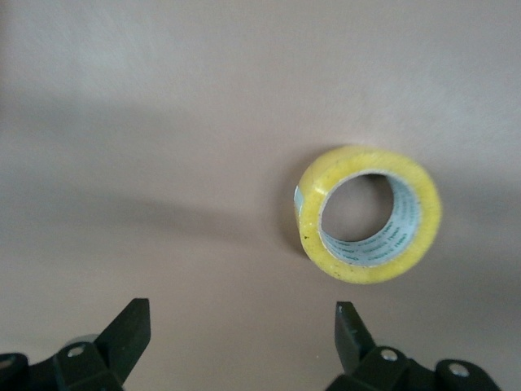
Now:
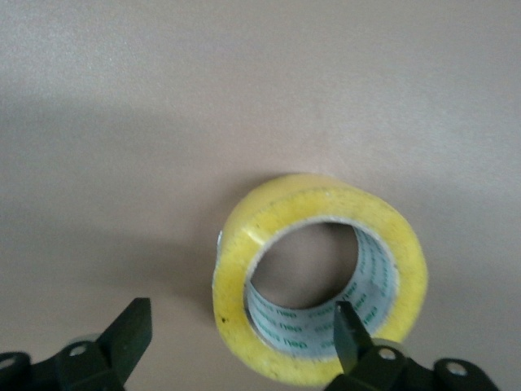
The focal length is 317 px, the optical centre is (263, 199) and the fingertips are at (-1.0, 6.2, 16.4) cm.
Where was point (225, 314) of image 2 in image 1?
[307, 233]
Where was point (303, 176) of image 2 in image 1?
[353, 146]
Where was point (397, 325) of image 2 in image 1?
[420, 243]
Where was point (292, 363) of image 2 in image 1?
[349, 268]
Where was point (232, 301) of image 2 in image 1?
[312, 225]
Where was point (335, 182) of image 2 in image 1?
[377, 148]
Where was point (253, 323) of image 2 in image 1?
[324, 241]
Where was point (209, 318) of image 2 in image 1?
[289, 247]
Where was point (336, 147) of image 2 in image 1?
[378, 125]
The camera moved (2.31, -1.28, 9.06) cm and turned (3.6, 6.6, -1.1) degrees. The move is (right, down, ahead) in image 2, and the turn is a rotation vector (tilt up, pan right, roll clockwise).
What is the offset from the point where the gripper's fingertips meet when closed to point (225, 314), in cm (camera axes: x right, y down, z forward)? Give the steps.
In image 1: (307, 233)
Lens distortion: small
With the camera's turn undone = (307, 233) rotated by (-3.6, -6.6, 1.1) degrees = (270, 253)
Disparity in y = 253 - 314 = -61 px
Pixels from centre = 253 - 199 = 54 px
Depth = (focal length × move down - pixels from centre × move ahead) / disparity = (317 × (-1.28) - 54 × 9.06) / (-61) = (-405.76 - 489.24) / (-61) = -895 / (-61) = 14.7 cm
Right of the camera = (x - centre x) × depth / focal length = (225 - 263) × 14.7 / 317 = -1.8 cm
Down from the camera = (y - centre y) × depth / focal length = (314 - 199) × 14.7 / 317 = 5.3 cm
Offset = (right, down, depth) - fingertips = (-1.8, 5.3, 14.7) - (-1.0, 6.2, 16.4) = (-0.8, -0.9, -1.7) cm
Would the fingertips close on that exact spot? maybe
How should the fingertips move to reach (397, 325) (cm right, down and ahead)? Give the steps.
In image 1: (420, 243)
Lens distortion: small
With the camera's turn undone = (420, 243) rotated by (-3.6, -6.6, 1.1) degrees = (377, 263)
Disparity in y = 263 - 325 = -62 px
Pixels from centre = 263 - 199 = 64 px
Depth = (focal length × move down - pixels from centre × move ahead) / disparity = (317 × (-1.28) - 64 × 9.06) / (-62) = (-405.76 - 579.84) / (-62) = -985.6 / (-62) = 15.9 cm
Right of the camera = (x - centre x) × depth / focal length = (397 - 263) × 15.9 / 317 = 6.7 cm
Down from the camera = (y - centre y) × depth / focal length = (325 - 199) × 15.9 / 317 = 6.3 cm
Offset = (right, down, depth) - fingertips = (6.7, 6.3, 15.9) - (-1.0, 6.2, 16.4) = (7.7, 0.1, -0.5) cm
Would the fingertips close on that exact spot? no
